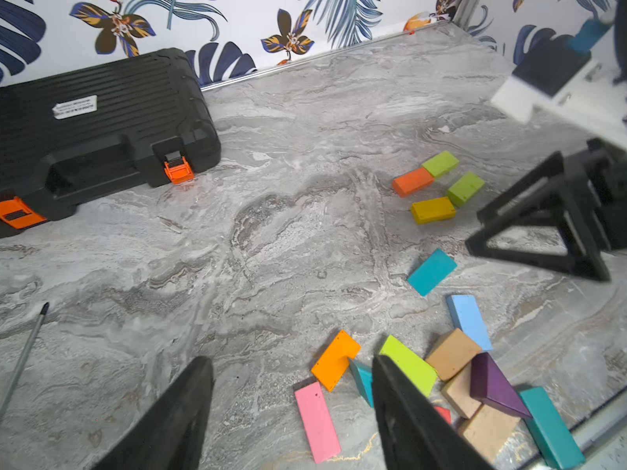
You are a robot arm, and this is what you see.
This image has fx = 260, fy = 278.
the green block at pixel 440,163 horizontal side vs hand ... right
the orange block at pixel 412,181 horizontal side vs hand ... right
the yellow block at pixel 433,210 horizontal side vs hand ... right
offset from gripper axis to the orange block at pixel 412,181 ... right by 193 mm, down by 49 mm
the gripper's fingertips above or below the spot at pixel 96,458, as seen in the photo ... above
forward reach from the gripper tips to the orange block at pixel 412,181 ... 344 mm
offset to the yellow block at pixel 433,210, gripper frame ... right by 212 mm, down by 76 mm, forward by 299 mm
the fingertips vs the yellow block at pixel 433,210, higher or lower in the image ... lower
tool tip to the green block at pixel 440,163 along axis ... 371 mm
